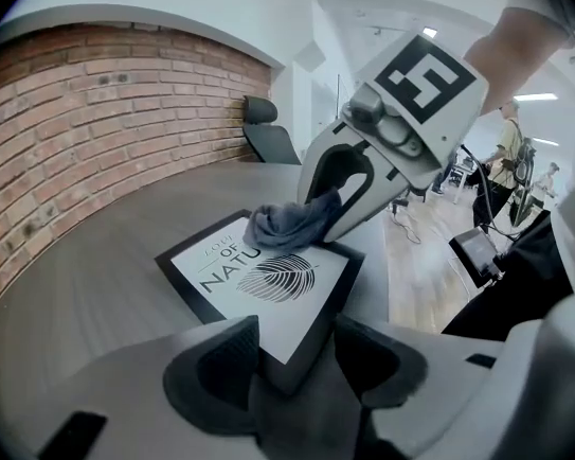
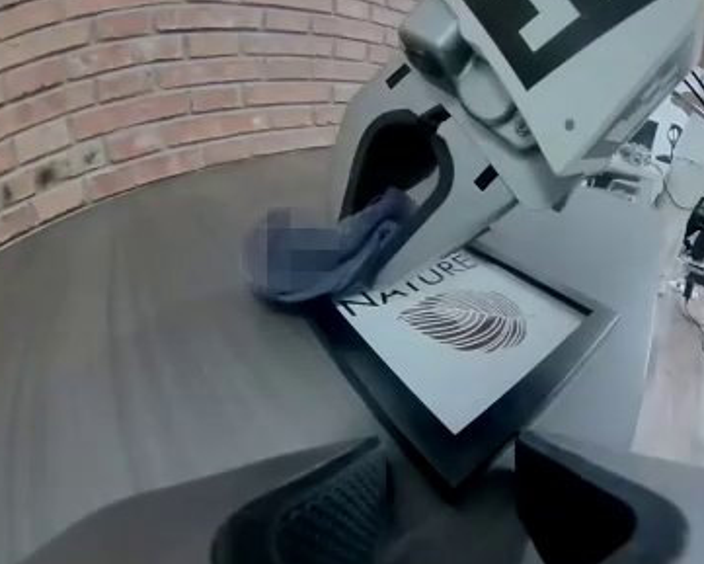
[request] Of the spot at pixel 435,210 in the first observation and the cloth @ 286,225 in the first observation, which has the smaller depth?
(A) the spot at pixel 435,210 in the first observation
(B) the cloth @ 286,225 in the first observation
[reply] B
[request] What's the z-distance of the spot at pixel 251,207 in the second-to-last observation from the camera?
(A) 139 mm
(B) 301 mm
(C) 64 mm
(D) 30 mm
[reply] B
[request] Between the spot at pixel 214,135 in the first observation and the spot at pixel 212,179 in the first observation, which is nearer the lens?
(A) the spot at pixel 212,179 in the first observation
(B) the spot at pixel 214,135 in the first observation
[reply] A
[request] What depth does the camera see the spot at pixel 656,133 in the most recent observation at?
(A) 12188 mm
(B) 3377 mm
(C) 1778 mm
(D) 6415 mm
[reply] C
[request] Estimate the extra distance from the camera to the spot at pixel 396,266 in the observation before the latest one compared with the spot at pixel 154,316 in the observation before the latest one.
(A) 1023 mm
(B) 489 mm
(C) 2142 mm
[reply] A
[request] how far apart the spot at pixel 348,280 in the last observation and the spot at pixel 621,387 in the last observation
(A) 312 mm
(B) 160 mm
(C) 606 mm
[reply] B
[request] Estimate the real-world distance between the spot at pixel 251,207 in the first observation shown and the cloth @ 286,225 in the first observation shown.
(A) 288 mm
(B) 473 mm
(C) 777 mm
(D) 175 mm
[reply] D
